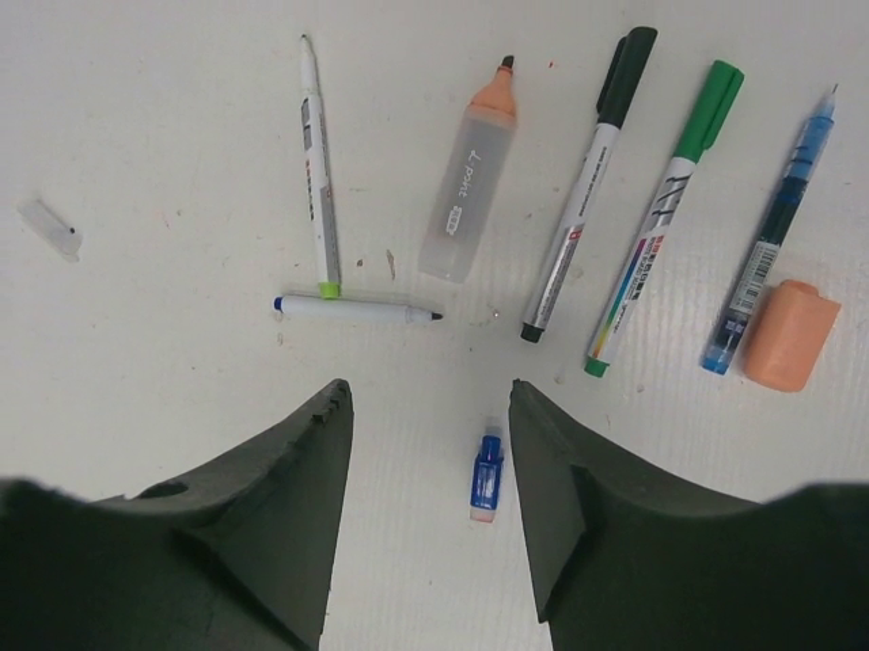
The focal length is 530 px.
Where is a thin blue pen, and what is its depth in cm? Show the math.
Pixel: (735, 319)
Opposite edges: (712, 370), (835, 92)
Size in the image = √((835 - 712)² + (370 - 92)²) = 304 px
Actual size ≈ 12.2 cm
Distance from the camera = focal length × actual size / size in the image = 530 × 12.2 / 304 = 21.3 cm
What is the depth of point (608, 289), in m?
0.24
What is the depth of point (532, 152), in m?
0.24
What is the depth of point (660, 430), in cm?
23.8
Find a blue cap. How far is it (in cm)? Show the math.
Pixel: (486, 467)
Opposite edges: (483, 509), (491, 435)
Size in the image = √((491 - 483)² + (509 - 435)²) = 74 px
Actual size ≈ 3.5 cm
Distance from the camera = focal length × actual size / size in the image = 530 × 3.5 / 74 = 25.1 cm
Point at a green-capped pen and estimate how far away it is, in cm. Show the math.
Pixel: (723, 84)
Opposite edges: (593, 375), (730, 65)
Size in the image = √((730 - 593)² + (375 - 65)²) = 339 px
Actual size ≈ 13.9 cm
Distance from the camera = focal length × actual size / size in the image = 530 × 13.9 / 339 = 21.7 cm
